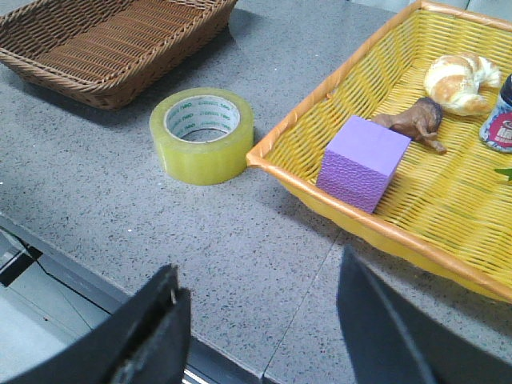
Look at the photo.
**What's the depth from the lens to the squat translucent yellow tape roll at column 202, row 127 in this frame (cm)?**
48.2 centimetres

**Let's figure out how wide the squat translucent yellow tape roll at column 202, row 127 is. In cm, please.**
10.3 centimetres

